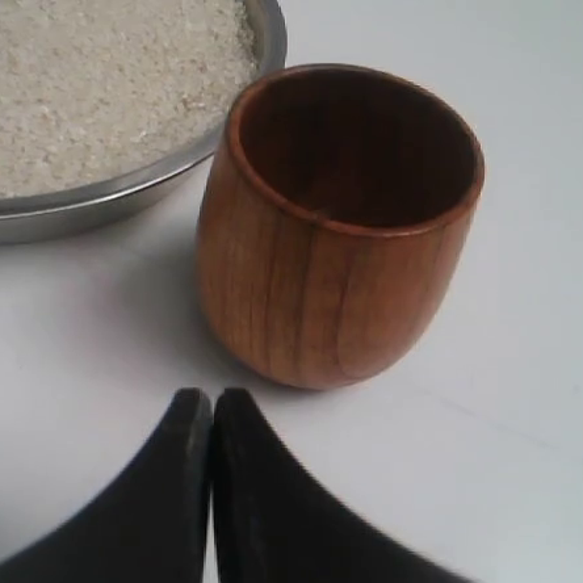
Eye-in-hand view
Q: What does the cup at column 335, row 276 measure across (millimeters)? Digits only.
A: 68
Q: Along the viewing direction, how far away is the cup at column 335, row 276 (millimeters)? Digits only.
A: 155
